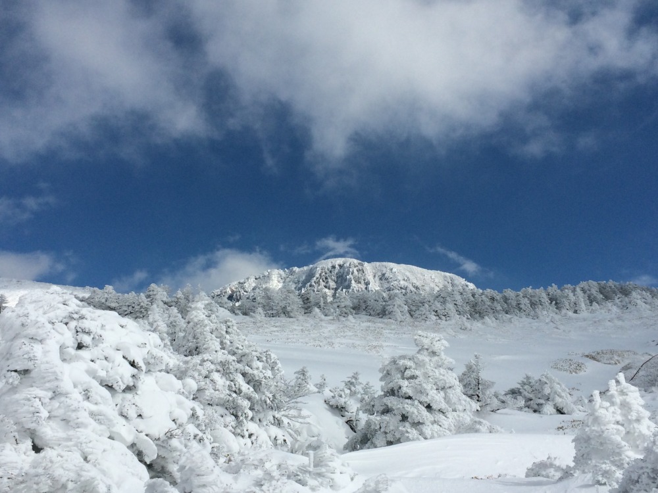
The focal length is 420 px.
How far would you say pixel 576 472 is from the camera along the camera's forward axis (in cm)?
631

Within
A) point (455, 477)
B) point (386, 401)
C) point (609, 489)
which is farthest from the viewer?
point (386, 401)

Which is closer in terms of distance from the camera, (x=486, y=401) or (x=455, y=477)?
(x=455, y=477)

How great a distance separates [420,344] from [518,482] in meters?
11.3

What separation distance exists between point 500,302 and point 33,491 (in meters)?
77.0

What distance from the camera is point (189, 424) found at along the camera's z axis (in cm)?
661

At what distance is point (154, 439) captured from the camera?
228 inches

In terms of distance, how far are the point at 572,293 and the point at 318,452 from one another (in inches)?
3324

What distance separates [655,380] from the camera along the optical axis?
75.3ft

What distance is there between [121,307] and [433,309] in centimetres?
4542

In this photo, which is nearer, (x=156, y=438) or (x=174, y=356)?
(x=156, y=438)

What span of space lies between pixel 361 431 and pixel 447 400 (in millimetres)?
3807

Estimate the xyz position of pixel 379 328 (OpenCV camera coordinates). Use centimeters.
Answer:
(660, 1074, 5450)

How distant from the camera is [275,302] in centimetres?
6881

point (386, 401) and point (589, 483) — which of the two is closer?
point (589, 483)

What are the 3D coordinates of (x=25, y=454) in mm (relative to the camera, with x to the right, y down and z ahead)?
(-3031, 2083, 4156)

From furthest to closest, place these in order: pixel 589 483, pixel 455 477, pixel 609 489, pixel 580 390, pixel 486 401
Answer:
pixel 580 390 > pixel 486 401 > pixel 455 477 > pixel 589 483 > pixel 609 489

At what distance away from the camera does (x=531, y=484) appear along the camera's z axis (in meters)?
6.36

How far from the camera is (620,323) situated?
182 feet

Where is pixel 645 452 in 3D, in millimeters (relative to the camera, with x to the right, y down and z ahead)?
(3213, 2092, 4215)

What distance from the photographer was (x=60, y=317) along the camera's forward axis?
5770 mm

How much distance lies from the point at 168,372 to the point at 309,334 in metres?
39.9

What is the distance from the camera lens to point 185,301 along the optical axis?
58.4 meters
